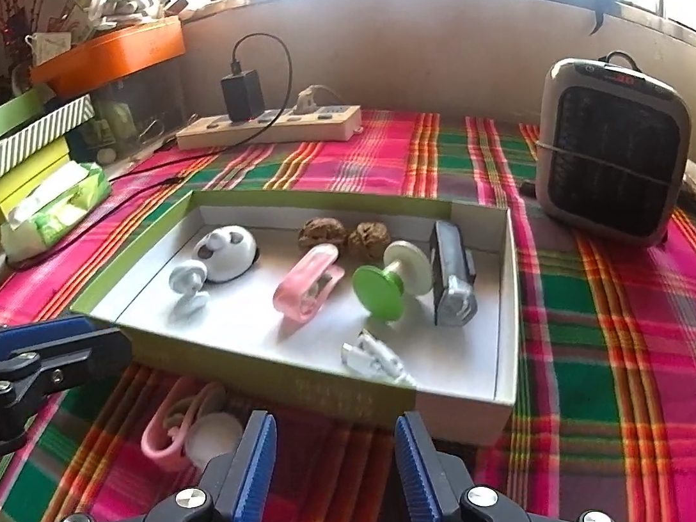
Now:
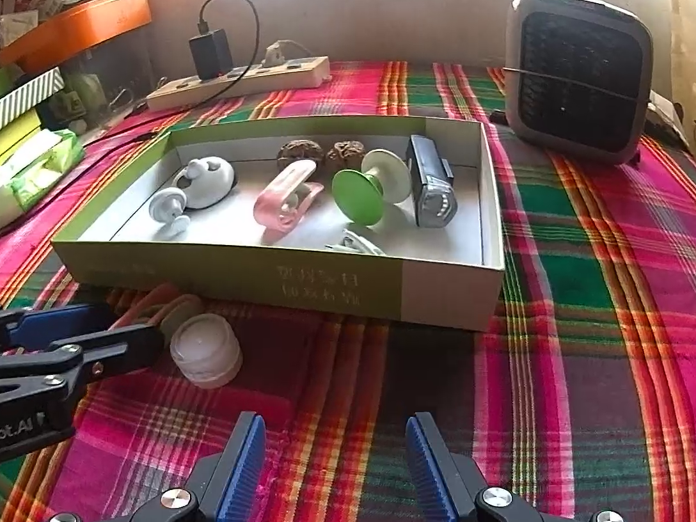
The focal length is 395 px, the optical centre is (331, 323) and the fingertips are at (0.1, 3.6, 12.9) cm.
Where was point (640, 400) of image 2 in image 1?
[629, 519]
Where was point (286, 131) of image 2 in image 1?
[310, 203]
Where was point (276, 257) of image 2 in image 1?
[294, 372]
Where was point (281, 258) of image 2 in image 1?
[299, 373]
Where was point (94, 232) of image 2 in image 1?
[115, 296]
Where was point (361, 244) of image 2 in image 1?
[378, 350]
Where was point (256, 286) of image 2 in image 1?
[271, 388]
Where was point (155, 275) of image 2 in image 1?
[171, 361]
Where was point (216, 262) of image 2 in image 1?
[235, 365]
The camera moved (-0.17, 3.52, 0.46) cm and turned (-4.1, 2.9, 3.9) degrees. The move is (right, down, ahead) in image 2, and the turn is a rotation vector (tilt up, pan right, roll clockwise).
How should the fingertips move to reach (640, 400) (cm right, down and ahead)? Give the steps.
Match in image 1: (629, 519)
Lens distortion: too large to triangulate
Depth by eye ≈ 12.5 cm
Right of the camera ≈ 12.9 cm
Down from the camera ≈ 3.2 cm
From the fingertips = (right, down, depth) - fingertips = (12.9, 3.2, 12.5) - (0.1, 3.6, 12.9) = (12.8, -0.4, -0.4) cm
Would closing now pinch that exact spot? no
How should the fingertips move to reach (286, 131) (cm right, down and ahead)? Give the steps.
Match in image 1: (310, 203)
Lens distortion: too large to triangulate
Depth by eye ≈ 25.5 cm
Right of the camera ≈ -3.2 cm
Down from the camera ≈ -13.6 cm
From the fingertips = (right, down, depth) - fingertips = (-3.2, -13.6, 25.5) - (0.1, 3.6, 12.9) = (-3.3, -17.2, 12.6) cm
Would closing now pinch that exact spot? no
